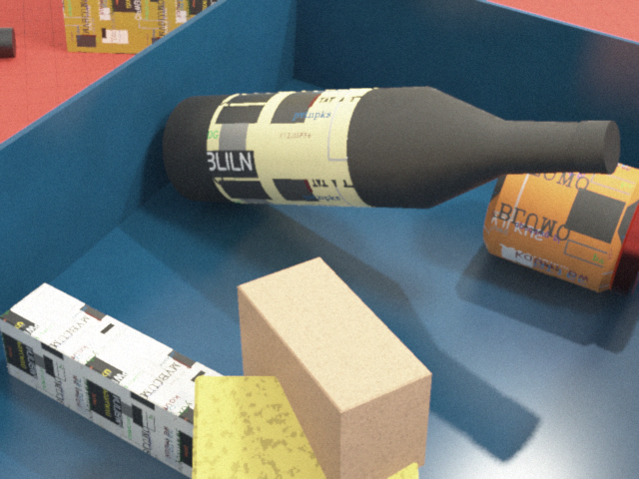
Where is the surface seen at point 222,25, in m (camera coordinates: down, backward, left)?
(-0.159, -0.735, 0.072)

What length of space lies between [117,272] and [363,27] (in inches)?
11.95

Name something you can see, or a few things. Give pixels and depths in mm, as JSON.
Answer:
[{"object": "box", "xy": [336, 371], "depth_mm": 436}]

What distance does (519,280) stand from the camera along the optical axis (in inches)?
26.79

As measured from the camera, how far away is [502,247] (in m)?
0.663

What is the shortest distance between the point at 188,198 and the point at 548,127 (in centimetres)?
26.9

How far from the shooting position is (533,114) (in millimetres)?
784

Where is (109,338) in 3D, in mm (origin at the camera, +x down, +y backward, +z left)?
(55, -547, 116)

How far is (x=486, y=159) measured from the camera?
0.578 m

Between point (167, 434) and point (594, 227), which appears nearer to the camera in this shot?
point (167, 434)

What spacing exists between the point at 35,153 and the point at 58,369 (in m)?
0.132

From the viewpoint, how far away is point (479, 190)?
30.02 inches

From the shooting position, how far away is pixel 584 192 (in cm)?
63.0

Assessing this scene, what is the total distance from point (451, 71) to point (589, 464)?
1.176 ft

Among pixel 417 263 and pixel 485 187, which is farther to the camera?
pixel 485 187

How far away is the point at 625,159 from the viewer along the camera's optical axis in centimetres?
76.7

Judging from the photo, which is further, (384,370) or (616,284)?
(616,284)

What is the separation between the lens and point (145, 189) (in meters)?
0.716
